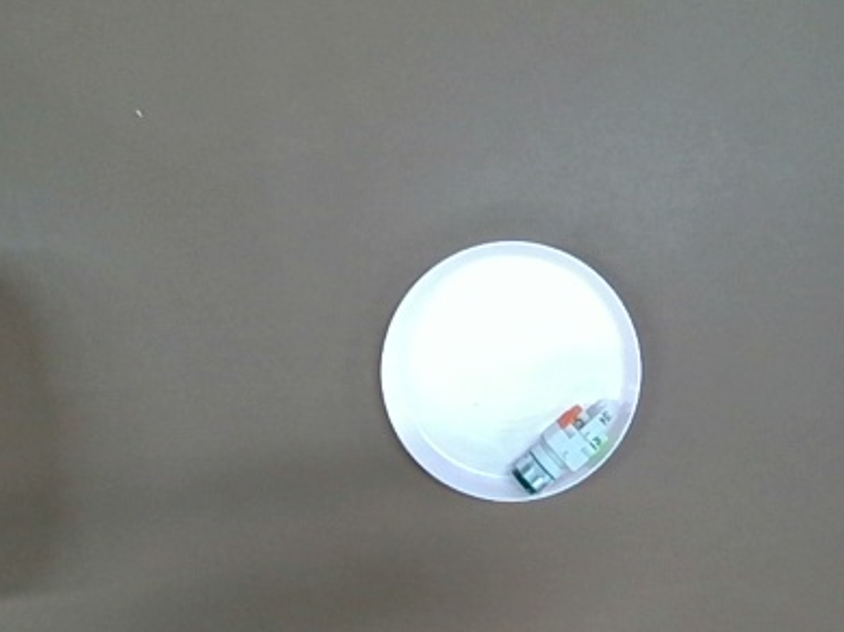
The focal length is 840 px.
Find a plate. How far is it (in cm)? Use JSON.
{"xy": [510, 333], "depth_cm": 60.4}
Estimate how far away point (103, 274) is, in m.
0.601
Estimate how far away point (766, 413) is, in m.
0.619
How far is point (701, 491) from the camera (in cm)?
62.8
